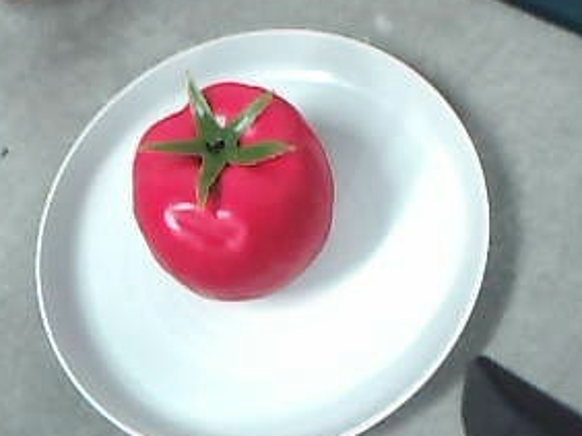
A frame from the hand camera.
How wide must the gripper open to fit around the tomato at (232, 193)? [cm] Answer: Probably around 8 centimetres.
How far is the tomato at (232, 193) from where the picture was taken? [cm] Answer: Around 33 centimetres.
